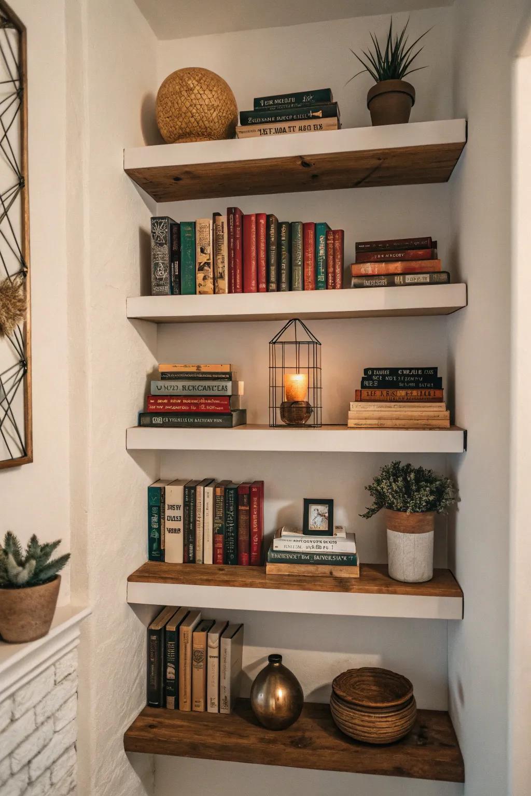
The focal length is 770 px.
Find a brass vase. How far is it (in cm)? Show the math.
Location: (276, 696)
Edges: (274, 653), (279, 729)
Size in pixels = sqrt((279 - 274)**2 + (729 - 653)**2) = 76 px
True size ~ 18.3 cm
Distance from the camera = focal length * true size / size in pixels = 770 * 18.3 / 76 = 185.4 cm
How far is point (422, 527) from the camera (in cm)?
180.2
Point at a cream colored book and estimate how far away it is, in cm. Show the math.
Location: (186, 658)
Edges: (183, 709), (191, 610)
Size in pixels = sqrt((191 - 183)**2 + (709 - 610)**2) = 99 px
True size ~ 25.2 cm
Distance from the camera = focal length * true size / size in pixels = 770 * 25.2 / 99 = 196.0 cm
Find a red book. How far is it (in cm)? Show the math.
Location: (395, 267)
Edges: (350, 269), (440, 265)
Size in pixels = sqrt((440 - 350)**2 + (269 - 265)**2) = 90 px
True size ~ 21.2 cm
Distance from the camera = focal length * true size / size in pixels = 770 * 21.2 / 90 = 181.4 cm
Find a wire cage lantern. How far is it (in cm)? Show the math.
Location: (294, 377)
Edges: (294, 318), (294, 425)
Size in pixels = 425 - 318 = 107 px
True size ~ 28.2 cm
Distance from the camera = focal length * true size / size in pixels = 770 * 28.2 / 107 = 202.9 cm
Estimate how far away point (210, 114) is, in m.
1.866
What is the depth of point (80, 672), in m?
1.699
